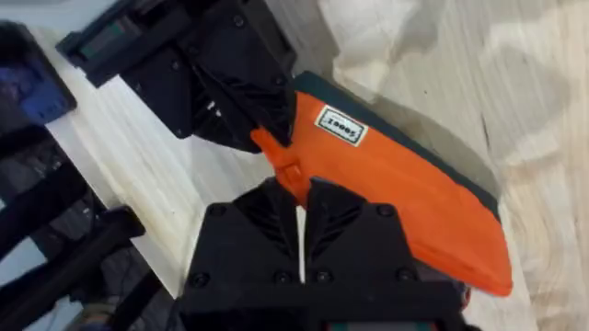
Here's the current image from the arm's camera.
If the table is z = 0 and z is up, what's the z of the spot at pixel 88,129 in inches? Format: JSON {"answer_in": 0.0}
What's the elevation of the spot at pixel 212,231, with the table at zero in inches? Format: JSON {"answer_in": 7.6}
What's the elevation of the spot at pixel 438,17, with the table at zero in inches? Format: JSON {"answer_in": 0.0}
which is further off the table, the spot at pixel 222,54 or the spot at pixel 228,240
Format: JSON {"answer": "spot at pixel 228,240"}
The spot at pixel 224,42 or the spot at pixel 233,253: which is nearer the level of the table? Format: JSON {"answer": "spot at pixel 224,42"}
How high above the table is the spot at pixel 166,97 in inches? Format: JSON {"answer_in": 4.6}
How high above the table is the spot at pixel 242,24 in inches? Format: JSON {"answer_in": 4.6}
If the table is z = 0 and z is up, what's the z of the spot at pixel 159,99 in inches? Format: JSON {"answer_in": 4.6}
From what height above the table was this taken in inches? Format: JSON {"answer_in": 11.0}
